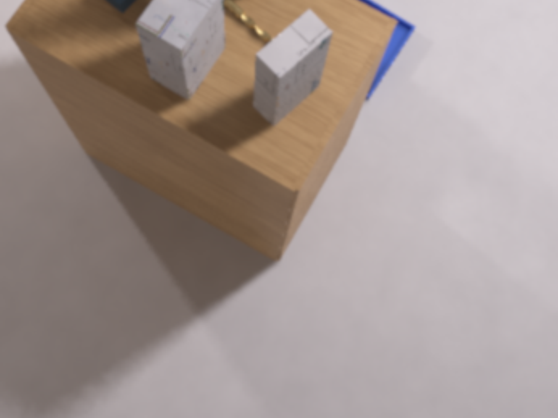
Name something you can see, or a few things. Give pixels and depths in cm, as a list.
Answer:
- box [291, 66]: 93.2 cm

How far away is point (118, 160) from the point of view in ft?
5.152

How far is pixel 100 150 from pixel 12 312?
36.1cm

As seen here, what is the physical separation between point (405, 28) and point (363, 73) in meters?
0.716

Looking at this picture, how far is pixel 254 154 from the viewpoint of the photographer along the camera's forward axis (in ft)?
3.582

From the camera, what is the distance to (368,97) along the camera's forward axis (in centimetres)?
172.9

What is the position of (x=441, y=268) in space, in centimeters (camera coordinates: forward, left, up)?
(167.4, -33.4, -12.2)

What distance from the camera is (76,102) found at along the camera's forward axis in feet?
4.262

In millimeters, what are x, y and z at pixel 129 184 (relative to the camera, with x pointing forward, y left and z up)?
(1684, 307, 51)

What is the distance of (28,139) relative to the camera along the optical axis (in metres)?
1.696

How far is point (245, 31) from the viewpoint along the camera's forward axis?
113.1 centimetres

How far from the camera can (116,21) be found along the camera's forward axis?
112.5 centimetres

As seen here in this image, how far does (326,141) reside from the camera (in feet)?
3.609
